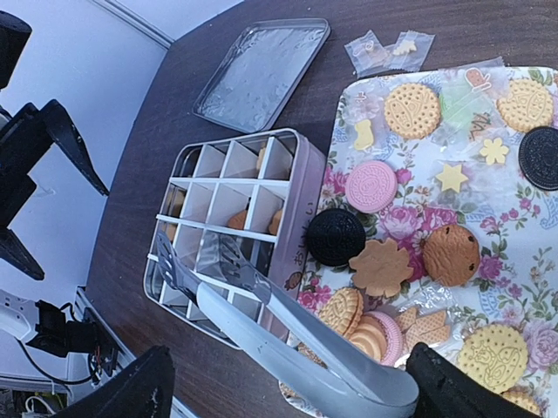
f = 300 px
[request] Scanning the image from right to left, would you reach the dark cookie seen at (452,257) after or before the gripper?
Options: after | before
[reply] before
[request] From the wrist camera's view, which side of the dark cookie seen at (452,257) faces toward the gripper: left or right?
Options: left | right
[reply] left
